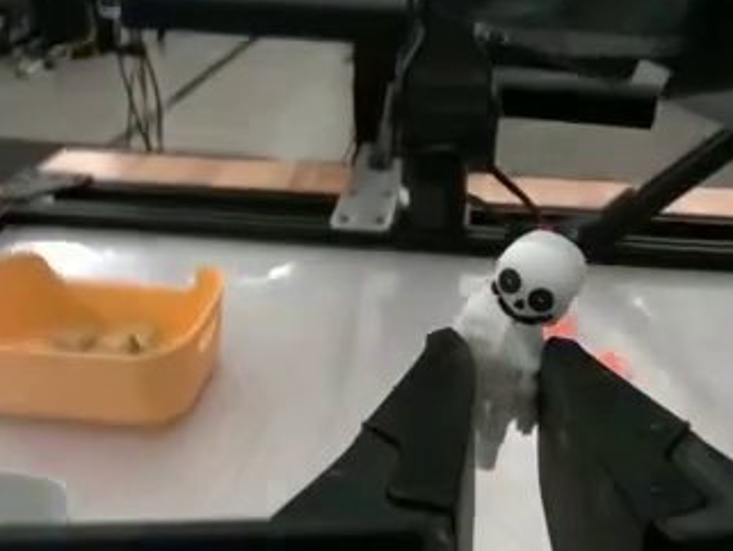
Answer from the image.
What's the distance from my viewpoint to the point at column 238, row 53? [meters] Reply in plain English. The camera is separated from the point at column 238, row 53 by 4.015m.
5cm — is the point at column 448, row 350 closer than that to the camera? No
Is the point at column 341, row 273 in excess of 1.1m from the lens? No
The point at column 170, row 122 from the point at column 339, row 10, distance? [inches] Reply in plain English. A string stretched from the point at column 170, row 122 to the point at column 339, row 10 would measure 97.2in.
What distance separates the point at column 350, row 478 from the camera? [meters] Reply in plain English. From the lens, the point at column 350, row 478 is about 0.066m away.
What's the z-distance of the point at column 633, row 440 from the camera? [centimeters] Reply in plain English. The z-distance from the camera to the point at column 633, row 440 is 7.1cm.
